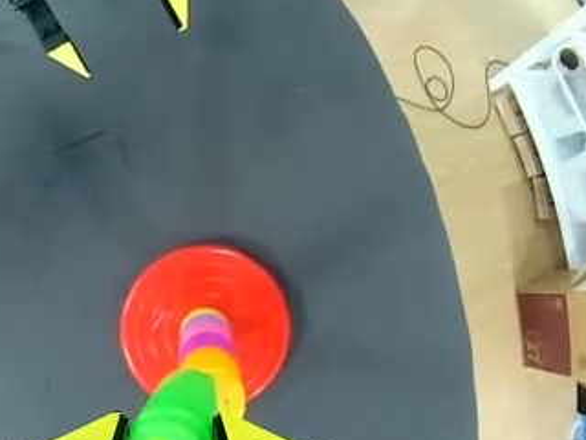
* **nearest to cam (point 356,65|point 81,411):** point 81,411
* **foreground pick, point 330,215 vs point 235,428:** point 235,428
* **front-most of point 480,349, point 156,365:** point 156,365
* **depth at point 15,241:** 34.5 centimeters
